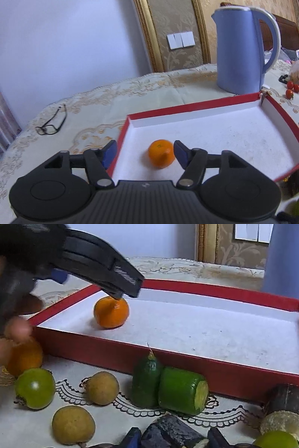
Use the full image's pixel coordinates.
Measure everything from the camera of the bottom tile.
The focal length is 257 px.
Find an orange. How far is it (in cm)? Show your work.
Position in the image: (111, 312)
Edges: (93, 313), (129, 313)
Size in pixels = 129 − 93 = 36 px
True size ≈ 4.3 cm
Depth = focal length × true size / size in pixels = 257 × 4.3 / 36 = 30.7 cm
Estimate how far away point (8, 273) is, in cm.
11.3
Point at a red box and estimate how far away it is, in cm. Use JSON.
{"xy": [184, 363], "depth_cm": 19.3}
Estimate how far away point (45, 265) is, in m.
0.125
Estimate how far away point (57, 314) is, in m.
0.301
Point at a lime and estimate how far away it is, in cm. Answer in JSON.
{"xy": [276, 445], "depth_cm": 13.4}
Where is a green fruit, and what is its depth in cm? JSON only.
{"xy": [35, 388], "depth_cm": 17.9}
